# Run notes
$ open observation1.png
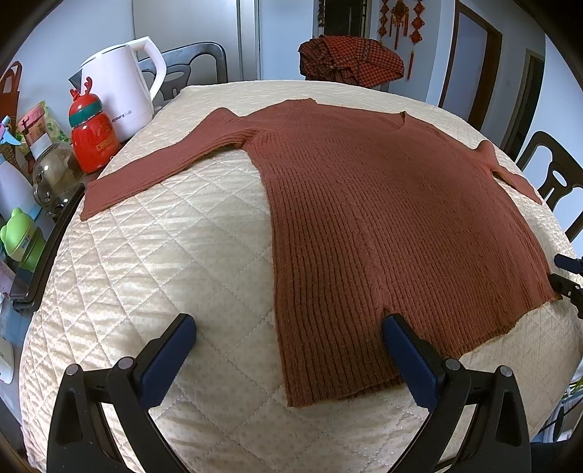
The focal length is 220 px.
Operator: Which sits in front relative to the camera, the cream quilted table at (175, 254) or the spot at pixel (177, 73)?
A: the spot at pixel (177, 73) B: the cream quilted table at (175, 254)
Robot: B
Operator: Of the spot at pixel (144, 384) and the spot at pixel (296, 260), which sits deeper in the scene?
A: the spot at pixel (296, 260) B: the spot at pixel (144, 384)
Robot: A
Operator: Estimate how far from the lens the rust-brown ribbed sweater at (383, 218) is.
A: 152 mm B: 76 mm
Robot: A
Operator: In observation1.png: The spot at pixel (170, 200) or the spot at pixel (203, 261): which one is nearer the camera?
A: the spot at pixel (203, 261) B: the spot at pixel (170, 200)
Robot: A
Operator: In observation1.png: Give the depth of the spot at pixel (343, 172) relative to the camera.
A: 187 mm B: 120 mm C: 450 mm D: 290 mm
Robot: A
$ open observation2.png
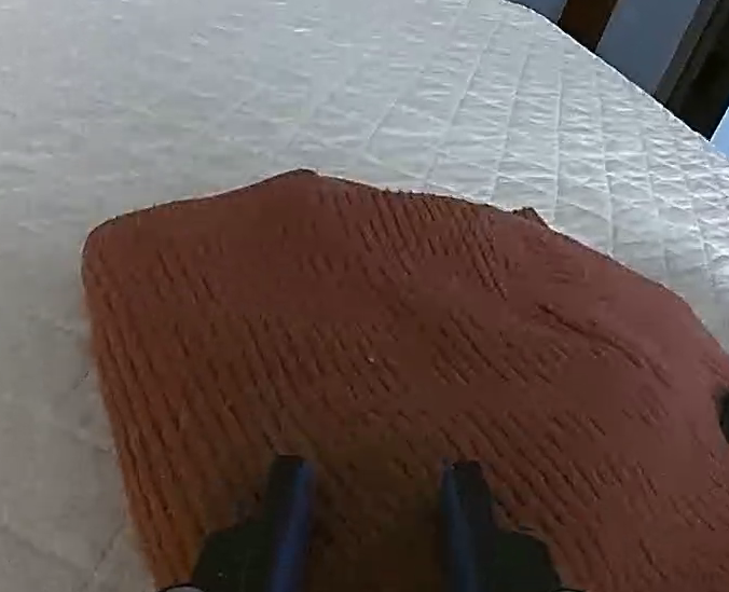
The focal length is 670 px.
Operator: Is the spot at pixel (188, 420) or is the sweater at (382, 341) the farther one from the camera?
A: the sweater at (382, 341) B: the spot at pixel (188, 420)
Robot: A
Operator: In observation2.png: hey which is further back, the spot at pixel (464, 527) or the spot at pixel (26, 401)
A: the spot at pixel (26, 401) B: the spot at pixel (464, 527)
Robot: A
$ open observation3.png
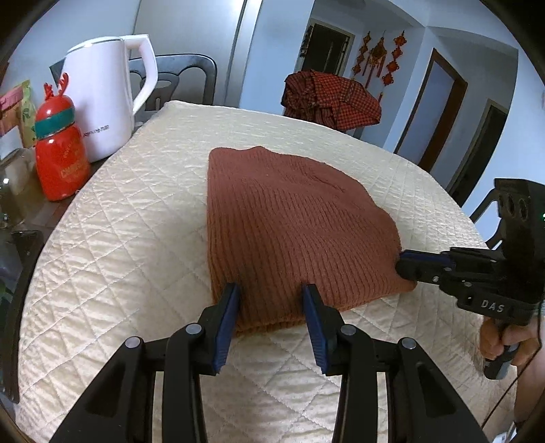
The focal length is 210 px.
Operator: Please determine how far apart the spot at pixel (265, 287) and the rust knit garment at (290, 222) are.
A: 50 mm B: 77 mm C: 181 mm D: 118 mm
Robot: A
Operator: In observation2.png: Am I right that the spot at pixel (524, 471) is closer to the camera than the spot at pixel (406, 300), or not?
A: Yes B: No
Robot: A
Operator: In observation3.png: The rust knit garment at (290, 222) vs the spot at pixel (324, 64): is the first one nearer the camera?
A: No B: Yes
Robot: B
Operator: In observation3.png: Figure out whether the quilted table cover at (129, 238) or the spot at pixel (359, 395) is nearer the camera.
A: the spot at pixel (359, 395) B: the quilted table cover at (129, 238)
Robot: A
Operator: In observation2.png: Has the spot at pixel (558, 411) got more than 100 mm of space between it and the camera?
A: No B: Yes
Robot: B
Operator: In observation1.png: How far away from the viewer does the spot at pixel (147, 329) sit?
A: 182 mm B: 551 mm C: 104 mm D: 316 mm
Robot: C
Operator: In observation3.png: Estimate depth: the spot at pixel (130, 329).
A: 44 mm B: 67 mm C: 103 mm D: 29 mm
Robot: C
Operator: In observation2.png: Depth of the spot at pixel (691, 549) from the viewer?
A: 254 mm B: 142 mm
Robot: B
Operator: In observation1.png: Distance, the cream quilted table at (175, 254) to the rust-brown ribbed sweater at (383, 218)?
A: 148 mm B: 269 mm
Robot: A
